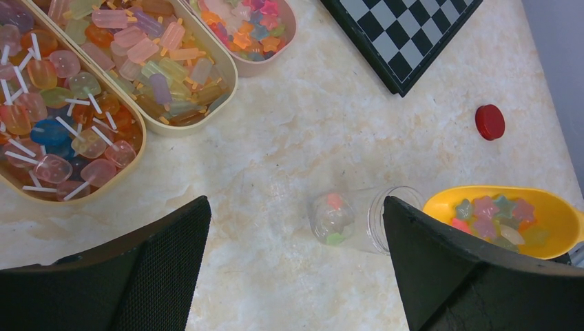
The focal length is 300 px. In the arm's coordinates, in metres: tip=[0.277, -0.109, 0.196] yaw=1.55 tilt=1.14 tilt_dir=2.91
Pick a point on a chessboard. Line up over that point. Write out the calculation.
Chessboard: at (400, 31)
Going straight down, the gripper lands at: (225, 219)
Gap right in the image ≈ 0.236 m
Gap up in the image ≈ 0.278 m
Image right, in the arm's axes = (cos(yaw), sin(yaw)) = (cos(1.55), sin(1.55)) = (0.021, 1.000)
Image up, in the arm's axes = (-sin(yaw), cos(yaw)) = (-1.000, 0.021)
Move = gap right × image right + gap up × image up = 0.236 × (0.021, 1.000) + 0.278 × (-1.000, 0.021) = (-0.273, 0.242) m
Target = tip + move = (0.277, -0.109) + (-0.273, 0.242) = (0.004, 0.133) m
Distance to move = √((-0.273)² + 0.242²) = 0.365 m
Lined up before moving (within 0.02 m)? 0.365 ≥ 0.02, so no
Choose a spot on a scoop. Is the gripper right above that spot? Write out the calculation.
Scoop: at (560, 218)
Going straight down, the gripper lands at: (225, 219)
Gap right in the image ≈ 0.236 m
Gap up in the image ≈ -0.003 m
Image right, in the arm's axes = (cos(yaw), sin(yaw)) = (cos(1.55), sin(1.55)) = (0.021, 1.000)
Image up, in the arm's axes = (-sin(yaw), cos(yaw)) = (-1.000, 0.021)
Move = gap right × image right + gap up × image up = 0.236 × (0.021, 1.000) + (-0.003) × (-1.000, 0.021) = (0.008, 0.236) m
Target = tip + move = (0.277, -0.109) + (0.008, 0.236) = (0.285, 0.127) m
Distance to move = √(0.008² + 0.236²) = 0.236 m
Lined up (within 0.02 m)? 0.236 ≥ 0.02, so no
